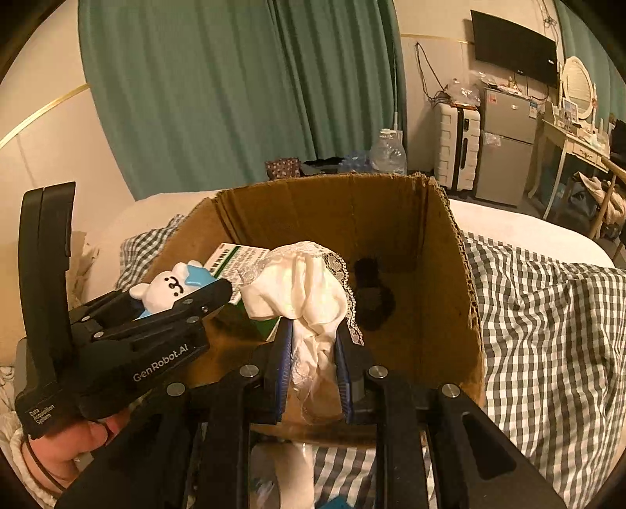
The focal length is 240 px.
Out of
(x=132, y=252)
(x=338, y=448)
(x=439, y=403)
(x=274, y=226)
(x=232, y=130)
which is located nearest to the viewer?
(x=439, y=403)

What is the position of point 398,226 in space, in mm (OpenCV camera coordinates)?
(96, -40, 258)

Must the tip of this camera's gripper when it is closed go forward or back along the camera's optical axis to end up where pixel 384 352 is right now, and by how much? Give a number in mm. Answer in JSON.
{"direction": "forward", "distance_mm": 120}

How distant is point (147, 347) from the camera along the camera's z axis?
0.086 meters

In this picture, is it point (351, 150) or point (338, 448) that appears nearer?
point (338, 448)

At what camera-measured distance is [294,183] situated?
257 mm

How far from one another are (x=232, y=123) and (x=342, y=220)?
1262 mm

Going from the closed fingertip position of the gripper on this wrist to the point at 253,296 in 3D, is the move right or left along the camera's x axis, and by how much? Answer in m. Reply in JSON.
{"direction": "left", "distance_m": 0.033}

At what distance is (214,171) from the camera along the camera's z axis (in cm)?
117.1

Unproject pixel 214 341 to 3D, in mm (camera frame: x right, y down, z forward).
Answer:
(-127, 101, 281)

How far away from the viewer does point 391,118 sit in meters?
1.621

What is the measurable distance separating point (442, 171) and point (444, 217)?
1.522 m

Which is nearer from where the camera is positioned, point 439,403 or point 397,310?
point 439,403

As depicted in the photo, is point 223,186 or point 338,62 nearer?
point 223,186

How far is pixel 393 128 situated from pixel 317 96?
693mm

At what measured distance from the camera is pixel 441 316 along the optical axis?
16.8cm

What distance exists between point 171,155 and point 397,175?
42.74 inches

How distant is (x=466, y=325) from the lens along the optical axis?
110mm

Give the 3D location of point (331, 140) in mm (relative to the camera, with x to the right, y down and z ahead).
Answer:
(170, -1103, 1987)

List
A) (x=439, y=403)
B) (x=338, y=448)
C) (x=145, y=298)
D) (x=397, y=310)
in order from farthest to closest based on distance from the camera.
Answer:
(x=397, y=310) > (x=338, y=448) > (x=145, y=298) > (x=439, y=403)

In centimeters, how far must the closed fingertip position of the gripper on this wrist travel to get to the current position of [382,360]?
15.4

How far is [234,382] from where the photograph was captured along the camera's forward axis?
0.070 meters

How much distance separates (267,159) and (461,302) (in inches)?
69.60

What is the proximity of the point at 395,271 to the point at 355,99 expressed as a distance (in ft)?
6.236

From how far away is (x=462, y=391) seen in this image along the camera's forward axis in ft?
0.200

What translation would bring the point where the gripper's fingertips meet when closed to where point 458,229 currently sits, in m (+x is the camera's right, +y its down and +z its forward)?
(0.104, -0.061, 0.021)

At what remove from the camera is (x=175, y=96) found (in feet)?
2.608
